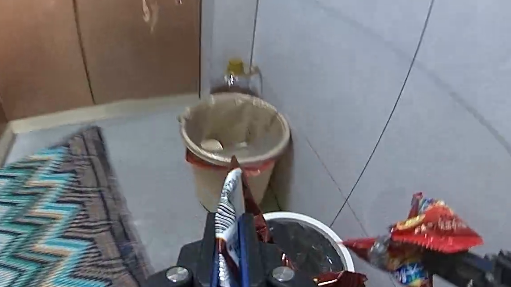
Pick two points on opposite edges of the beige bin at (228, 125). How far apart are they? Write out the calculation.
True size: about 25.7 cm
Edges: (187, 161), (289, 135)
Size in pixels = sqrt((289 - 187)^2 + (161 - 135)^2) = 105 px
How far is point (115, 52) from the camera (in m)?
0.928
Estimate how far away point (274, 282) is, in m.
0.075
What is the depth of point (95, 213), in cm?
25.2
